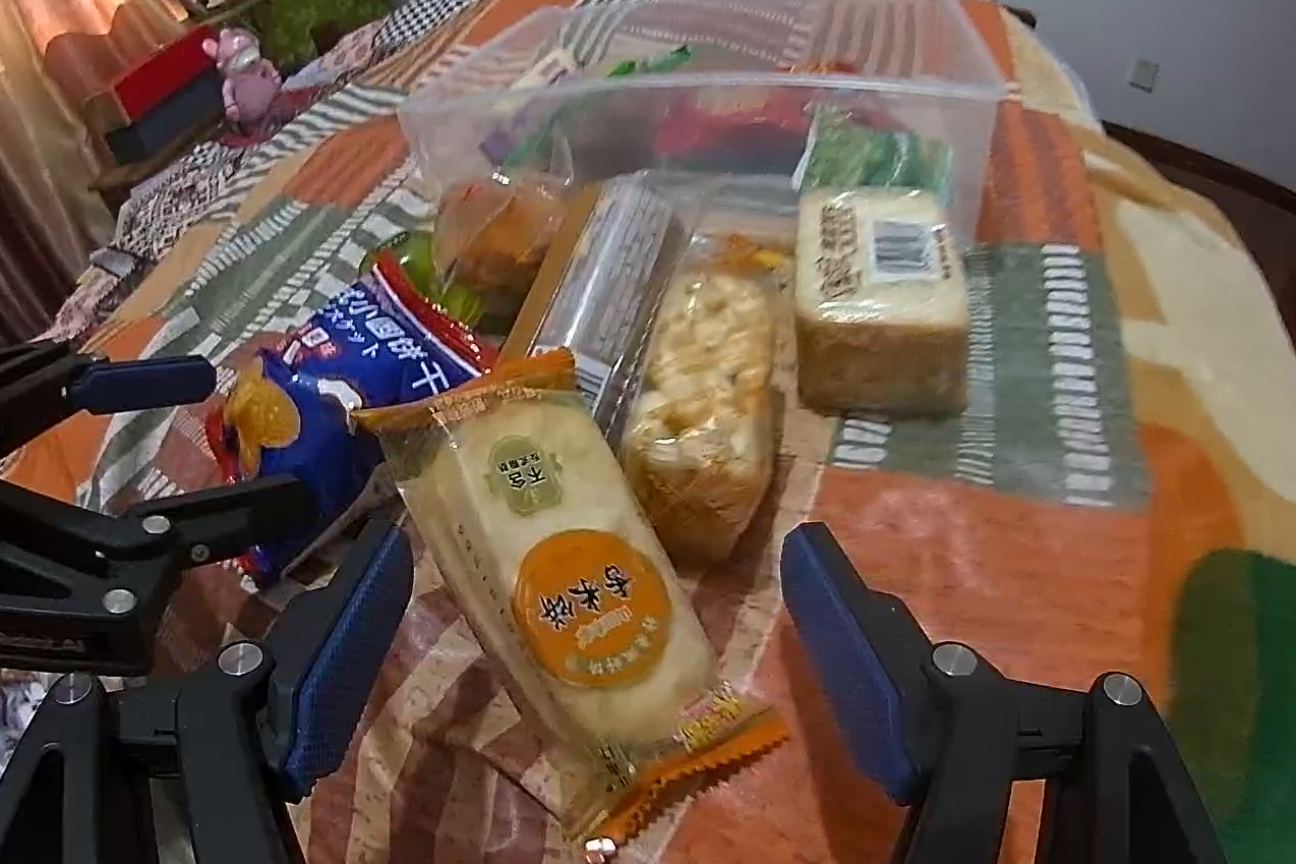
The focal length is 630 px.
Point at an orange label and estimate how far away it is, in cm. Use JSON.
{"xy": [572, 569], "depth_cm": 11.4}
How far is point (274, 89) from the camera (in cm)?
102.9
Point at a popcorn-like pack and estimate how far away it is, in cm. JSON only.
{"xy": [704, 396], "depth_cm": 13.9}
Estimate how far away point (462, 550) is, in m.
0.116
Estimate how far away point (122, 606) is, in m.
0.089
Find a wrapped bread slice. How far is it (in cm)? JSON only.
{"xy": [877, 304], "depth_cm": 16.4}
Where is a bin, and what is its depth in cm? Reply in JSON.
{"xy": [968, 91], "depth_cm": 16.7}
